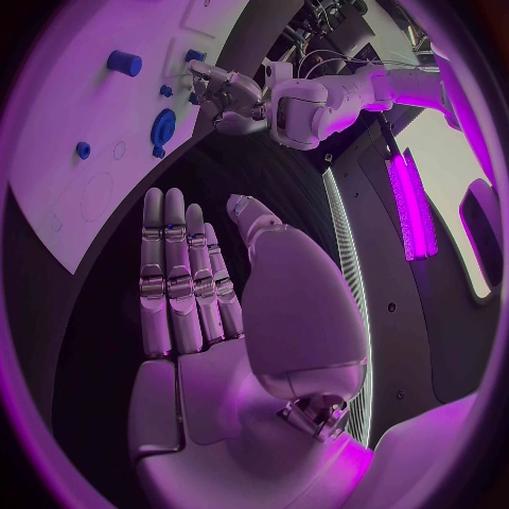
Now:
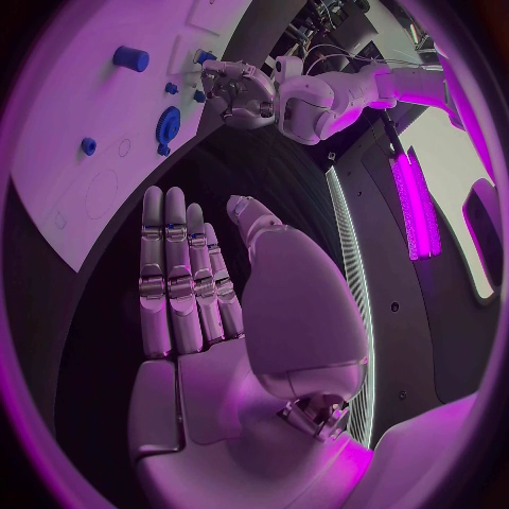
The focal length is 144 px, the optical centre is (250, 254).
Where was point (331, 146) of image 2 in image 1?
[328, 148]
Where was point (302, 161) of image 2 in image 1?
[299, 163]
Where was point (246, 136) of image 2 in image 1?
[243, 137]
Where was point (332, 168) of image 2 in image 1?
[329, 169]
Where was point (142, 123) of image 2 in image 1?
[137, 126]
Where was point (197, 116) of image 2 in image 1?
[193, 118]
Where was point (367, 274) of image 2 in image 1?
[364, 275]
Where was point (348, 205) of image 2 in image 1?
[345, 206]
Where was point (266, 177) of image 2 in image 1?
[263, 179]
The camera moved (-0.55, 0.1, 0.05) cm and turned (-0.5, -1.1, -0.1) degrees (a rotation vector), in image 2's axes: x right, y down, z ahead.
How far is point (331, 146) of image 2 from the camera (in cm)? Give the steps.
Match in image 1: (328, 148)
Lens distortion: too large to triangulate
Depth by eye: about 227.7 cm
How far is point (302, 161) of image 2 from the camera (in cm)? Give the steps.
Match in image 1: (299, 163)
Lens distortion: too large to triangulate
Depth by eye: about 189.5 cm
